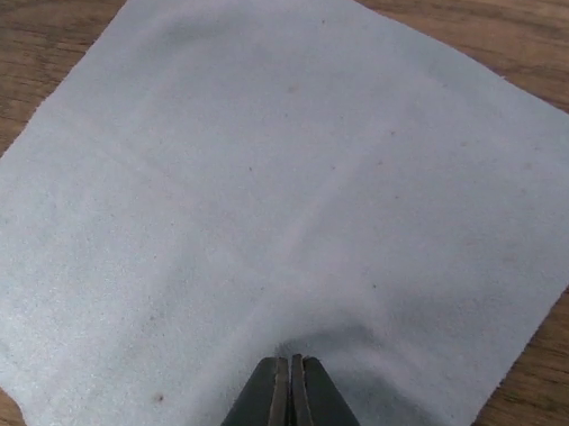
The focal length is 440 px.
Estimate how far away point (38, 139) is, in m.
0.12
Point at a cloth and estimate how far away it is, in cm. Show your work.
Pixel: (267, 170)
Edge pixels: (47, 98), (483, 403)
Size in the image = √((483 - 47)² + (403 - 98)²) = 532 px
Actual size ≈ 13.8 cm
Depth = focal length · actual size / size in the image = 440 · 13.8 / 532 = 11.4 cm
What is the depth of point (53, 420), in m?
0.10
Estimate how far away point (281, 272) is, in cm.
10.5
